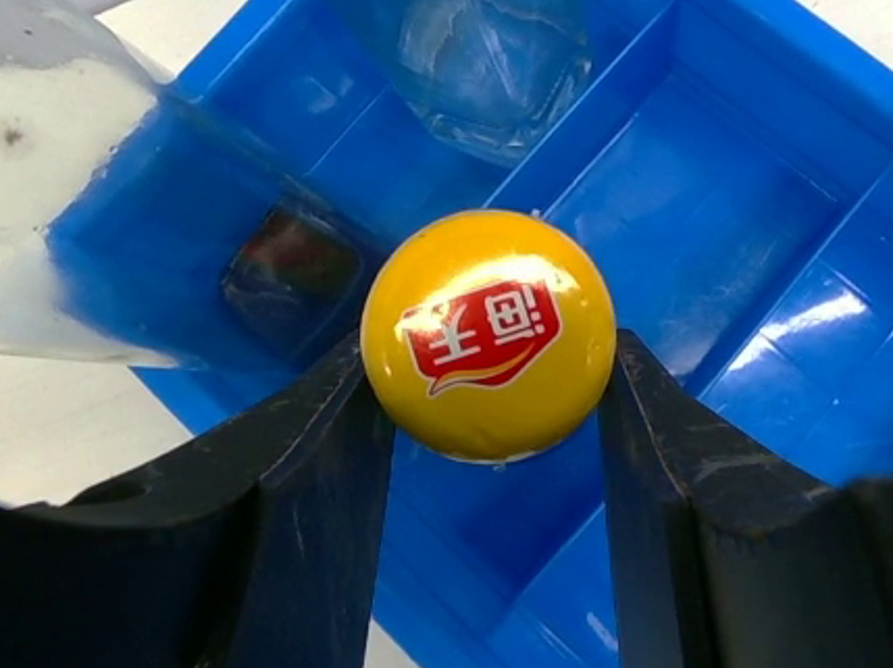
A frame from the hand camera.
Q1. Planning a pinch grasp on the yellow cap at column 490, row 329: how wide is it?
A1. 0.037 m

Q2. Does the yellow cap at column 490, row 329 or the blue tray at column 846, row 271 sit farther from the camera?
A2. The blue tray

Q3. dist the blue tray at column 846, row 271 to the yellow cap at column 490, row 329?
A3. 0.205 m

